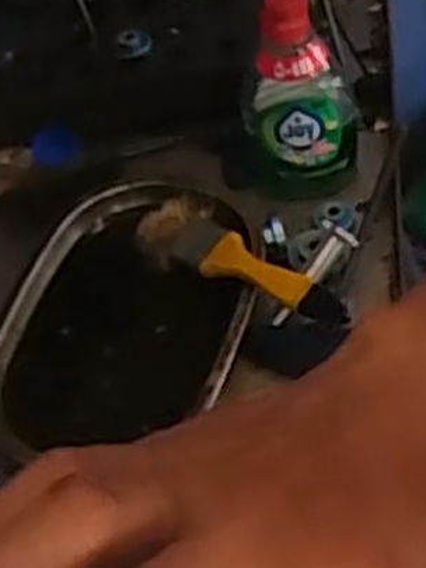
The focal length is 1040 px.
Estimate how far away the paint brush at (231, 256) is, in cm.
67.5
